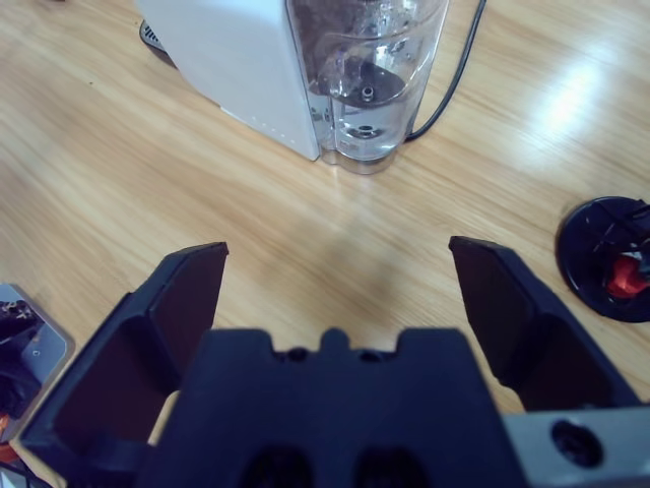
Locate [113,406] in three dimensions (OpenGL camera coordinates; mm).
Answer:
(-49, -33, -66)

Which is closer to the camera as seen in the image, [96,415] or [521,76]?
[96,415]

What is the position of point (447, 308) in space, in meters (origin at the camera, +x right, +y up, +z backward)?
(0.098, -0.043, -0.259)

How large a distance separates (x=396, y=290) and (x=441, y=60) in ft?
0.83

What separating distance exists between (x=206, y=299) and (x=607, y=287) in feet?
0.94

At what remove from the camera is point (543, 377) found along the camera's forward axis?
0.248 ft

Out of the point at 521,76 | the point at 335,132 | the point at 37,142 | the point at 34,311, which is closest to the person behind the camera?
the point at 335,132

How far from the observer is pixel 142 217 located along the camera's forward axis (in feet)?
0.99

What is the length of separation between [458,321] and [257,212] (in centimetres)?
20.8

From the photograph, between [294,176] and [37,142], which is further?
[37,142]

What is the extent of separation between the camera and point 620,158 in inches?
11.05

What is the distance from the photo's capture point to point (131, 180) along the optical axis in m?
0.31

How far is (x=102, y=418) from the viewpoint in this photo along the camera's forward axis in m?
0.06

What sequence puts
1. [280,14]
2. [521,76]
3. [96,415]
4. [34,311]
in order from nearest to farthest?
[96,415], [280,14], [34,311], [521,76]

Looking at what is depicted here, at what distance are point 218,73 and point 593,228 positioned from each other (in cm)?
34.9

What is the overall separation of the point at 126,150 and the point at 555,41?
1.564 ft

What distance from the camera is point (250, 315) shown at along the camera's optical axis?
0.886 feet

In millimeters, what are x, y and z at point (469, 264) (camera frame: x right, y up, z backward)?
(48, -2, -106)

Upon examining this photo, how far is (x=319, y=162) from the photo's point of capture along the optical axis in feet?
0.99

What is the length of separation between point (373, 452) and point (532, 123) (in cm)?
35.5

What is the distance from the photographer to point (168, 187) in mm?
307

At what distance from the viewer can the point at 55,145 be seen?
0.33 meters

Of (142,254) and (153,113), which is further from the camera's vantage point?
(153,113)
